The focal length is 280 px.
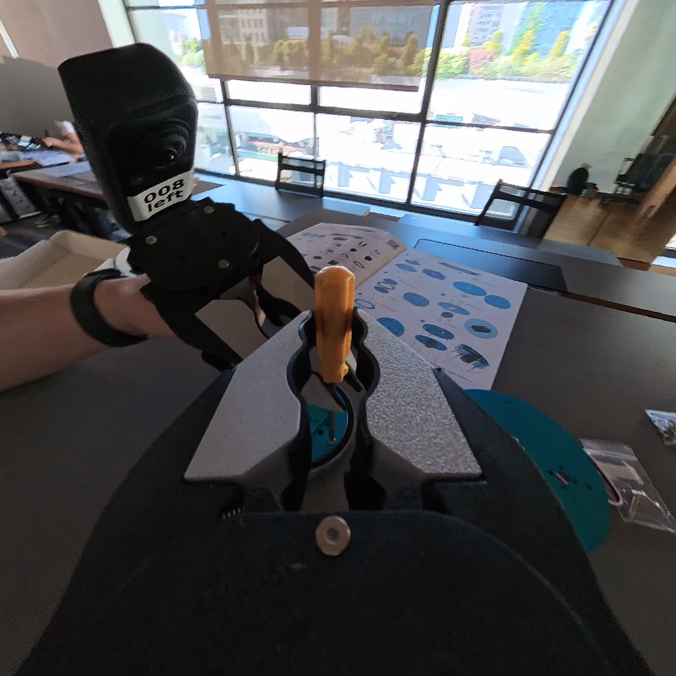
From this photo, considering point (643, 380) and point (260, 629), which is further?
point (643, 380)

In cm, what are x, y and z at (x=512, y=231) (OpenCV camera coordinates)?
(126.5, -77.1, 205.3)

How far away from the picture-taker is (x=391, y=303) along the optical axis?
0.397 m

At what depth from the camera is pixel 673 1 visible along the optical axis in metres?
1.603

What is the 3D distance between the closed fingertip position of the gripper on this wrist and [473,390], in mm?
163

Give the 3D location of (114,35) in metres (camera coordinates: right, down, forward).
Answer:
(-2.589, -3.503, 3.287)

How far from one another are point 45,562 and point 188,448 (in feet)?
0.676

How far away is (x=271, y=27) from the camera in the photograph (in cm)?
285.3

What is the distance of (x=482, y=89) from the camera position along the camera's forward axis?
2574 mm

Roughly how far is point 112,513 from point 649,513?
32.5 cm

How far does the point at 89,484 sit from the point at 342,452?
18.5 centimetres

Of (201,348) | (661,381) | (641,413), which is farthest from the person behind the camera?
(661,381)

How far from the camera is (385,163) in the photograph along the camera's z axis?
10.656 feet

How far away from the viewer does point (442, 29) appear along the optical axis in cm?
243.6

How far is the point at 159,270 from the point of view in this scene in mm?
162

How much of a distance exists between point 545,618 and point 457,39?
3685 millimetres

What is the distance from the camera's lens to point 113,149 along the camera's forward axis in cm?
10.8

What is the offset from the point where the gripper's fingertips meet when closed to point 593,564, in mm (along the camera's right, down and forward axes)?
(167, 160, 31)

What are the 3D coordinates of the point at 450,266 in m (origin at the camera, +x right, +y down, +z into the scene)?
(0.195, -0.123, 0.491)

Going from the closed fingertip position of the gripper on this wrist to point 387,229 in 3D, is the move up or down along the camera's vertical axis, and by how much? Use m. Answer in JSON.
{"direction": "up", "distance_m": 0.217}

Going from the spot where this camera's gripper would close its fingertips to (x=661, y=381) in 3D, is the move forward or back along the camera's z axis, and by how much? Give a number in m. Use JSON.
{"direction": "forward", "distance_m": 0.157}

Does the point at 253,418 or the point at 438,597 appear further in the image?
the point at 253,418

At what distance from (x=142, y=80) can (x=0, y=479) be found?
0.923 feet

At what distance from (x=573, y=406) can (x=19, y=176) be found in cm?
362.8

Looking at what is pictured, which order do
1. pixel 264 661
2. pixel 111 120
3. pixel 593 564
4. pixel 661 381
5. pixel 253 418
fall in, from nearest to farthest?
pixel 264 661 → pixel 253 418 → pixel 111 120 → pixel 593 564 → pixel 661 381

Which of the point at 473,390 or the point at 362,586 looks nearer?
the point at 362,586

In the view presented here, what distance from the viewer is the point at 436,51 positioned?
2.527 m
